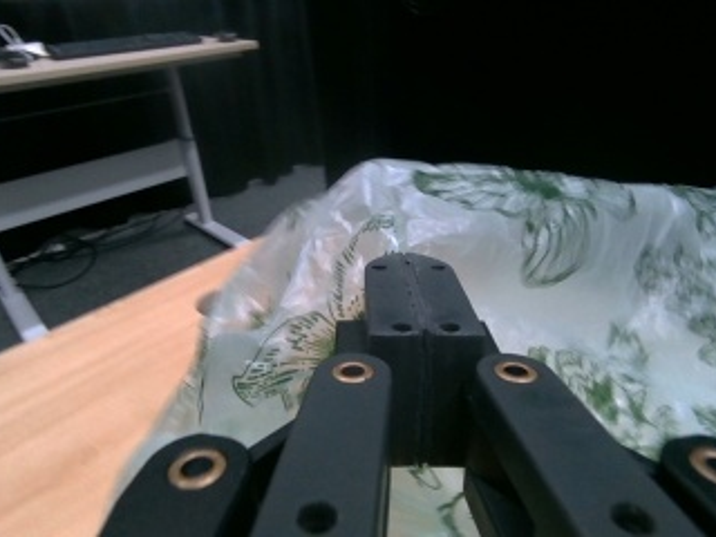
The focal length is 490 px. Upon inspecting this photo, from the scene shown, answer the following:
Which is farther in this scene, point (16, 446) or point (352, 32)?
point (352, 32)

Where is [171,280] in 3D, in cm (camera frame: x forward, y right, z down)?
(53.8, -20.7, 1.4)

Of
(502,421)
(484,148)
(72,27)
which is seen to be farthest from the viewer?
(72,27)

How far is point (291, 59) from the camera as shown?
7.145 feet

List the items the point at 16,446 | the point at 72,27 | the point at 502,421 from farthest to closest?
the point at 72,27
the point at 16,446
the point at 502,421

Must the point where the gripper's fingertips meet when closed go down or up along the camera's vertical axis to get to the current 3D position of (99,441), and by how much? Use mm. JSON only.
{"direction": "down", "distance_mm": 120}

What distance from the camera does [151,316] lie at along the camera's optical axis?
483mm

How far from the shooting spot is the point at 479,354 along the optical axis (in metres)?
0.082

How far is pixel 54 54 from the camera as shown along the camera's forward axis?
4.214 ft

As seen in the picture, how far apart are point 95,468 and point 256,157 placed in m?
2.054

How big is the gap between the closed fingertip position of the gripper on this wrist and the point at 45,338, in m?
0.463

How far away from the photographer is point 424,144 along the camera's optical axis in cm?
137.7

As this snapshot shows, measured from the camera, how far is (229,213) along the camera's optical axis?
7.012 ft

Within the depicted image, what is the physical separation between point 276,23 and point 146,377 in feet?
6.552

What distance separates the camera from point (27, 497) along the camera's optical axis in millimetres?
318

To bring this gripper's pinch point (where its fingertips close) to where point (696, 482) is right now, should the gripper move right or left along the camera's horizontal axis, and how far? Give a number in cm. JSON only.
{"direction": "right", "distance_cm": 2.9}

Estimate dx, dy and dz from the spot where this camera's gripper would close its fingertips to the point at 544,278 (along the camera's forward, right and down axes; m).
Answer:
(0.062, 0.058, -0.004)

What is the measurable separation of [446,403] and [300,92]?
237.5 cm

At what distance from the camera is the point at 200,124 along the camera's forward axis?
1.992 m

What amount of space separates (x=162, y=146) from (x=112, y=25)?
0.423m

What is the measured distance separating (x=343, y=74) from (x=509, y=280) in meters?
1.336

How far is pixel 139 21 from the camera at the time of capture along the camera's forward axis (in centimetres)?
169.3

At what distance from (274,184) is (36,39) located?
1.123 meters

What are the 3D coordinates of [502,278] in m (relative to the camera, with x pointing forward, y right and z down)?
(0.172, 0.051, 0.004)

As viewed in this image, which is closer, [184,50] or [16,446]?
[16,446]

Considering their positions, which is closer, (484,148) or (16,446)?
(16,446)

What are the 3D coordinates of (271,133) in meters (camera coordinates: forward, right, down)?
(2.264, -0.401, -0.631)
